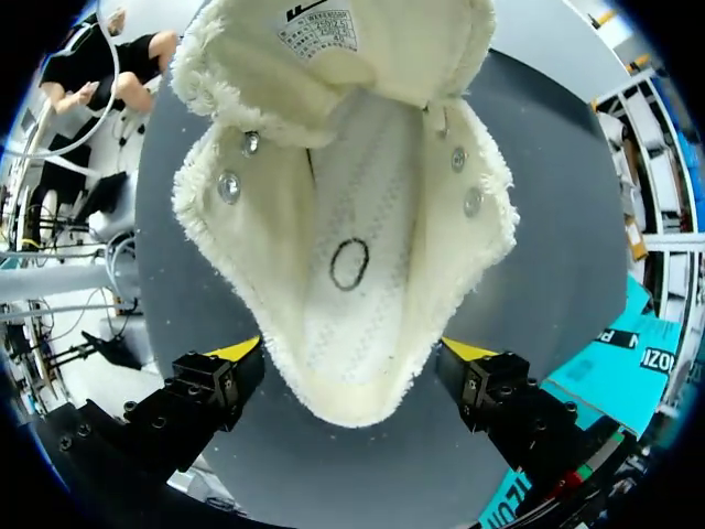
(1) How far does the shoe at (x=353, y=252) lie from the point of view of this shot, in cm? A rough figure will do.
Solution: 14 cm
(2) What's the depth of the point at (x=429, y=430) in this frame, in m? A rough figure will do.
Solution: 0.16 m
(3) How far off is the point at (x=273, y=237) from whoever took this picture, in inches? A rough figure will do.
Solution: 4 in
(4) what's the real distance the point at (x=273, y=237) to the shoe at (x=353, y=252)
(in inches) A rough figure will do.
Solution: 2 in
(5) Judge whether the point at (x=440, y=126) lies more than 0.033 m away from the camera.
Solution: yes
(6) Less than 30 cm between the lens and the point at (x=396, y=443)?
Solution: yes
